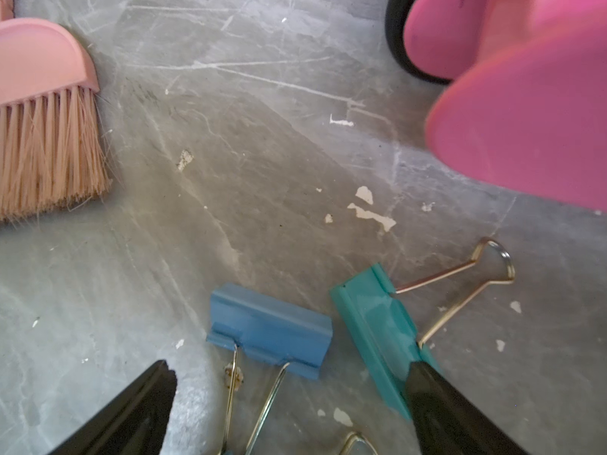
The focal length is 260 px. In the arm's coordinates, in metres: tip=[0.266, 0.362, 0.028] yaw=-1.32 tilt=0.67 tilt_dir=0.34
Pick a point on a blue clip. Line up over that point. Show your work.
Blue clip: pixel (268, 343)
Spot straight below the gripper: (289, 363)
Offset right in the picture ≈ -0.008 m
Offset up in the picture ≈ 0.008 m
Picture right, in the arm's axes = (cos(yaw), sin(yaw)) = (cos(-1.32), sin(-1.32)) = (0.248, -0.969)
Picture up, in the arm's axes = (-sin(yaw), cos(yaw)) = (0.969, 0.248)
Move = offset right * picture right + offset up * picture up = -0.008 * (0.248, -0.969) + 0.008 * (0.969, 0.248) = (0.006, 0.010) m
Target = tip + move = (0.266, 0.362) + (0.006, 0.010) = (0.272, 0.372) m
Length of the move = sqrt(0.006^2 + 0.010^2) = 0.012 m
Already lined up (within 0.02 m)? 0.012 < 0.02, so yes
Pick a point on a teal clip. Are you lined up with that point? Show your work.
Teal clip: pixel (378, 322)
Spot straight below the gripper: (289, 363)
Offset right in the picture ≈ 0.038 m
Offset up in the picture ≈ 0.017 m
Picture right, in the arm's axes = (cos(yaw), sin(yaw)) = (cos(-1.32), sin(-1.32)) = (0.248, -0.969)
Picture up, in the arm's axes = (-sin(yaw), cos(yaw)) = (0.969, 0.248)
Move = offset right * picture right + offset up * picture up = 0.038 * (0.248, -0.969) + 0.017 * (0.969, 0.248) = (0.026, -0.033) m
Target = tip + move = (0.266, 0.362) + (0.026, -0.033) = (0.292, 0.329) m
Length of the move = sqrt(0.026^2 + (-0.033)^2) = 0.042 m
Lined up (within 0.02 m)? 0.042 >= 0.02, so no
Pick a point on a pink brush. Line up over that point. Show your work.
Pink brush: pixel (0, 129)
Spot straight below the gripper: (289, 363)
Offset right in the picture ≈ -0.154 m
Offset up in the picture ≈ 0.105 m
Picture right, in the arm's axes = (cos(yaw), sin(yaw)) = (cos(-1.32), sin(-1.32)) = (0.248, -0.969)
Picture up, in the arm's axes = (-sin(yaw), cos(yaw)) = (0.969, 0.248)
Move = offset right * picture right + offset up * picture up = -0.154 * (0.248, -0.969) + 0.105 * (0.969, 0.248) = (0.064, 0.175) m
Target = tip + move = (0.266, 0.362) + (0.064, 0.175) = (0.330, 0.537) m
Length of the move = sqrt(0.064^2 + 0.175^2) = 0.186 m
Already lined up (within 0.02 m)? 0.186 >= 0.02, so no
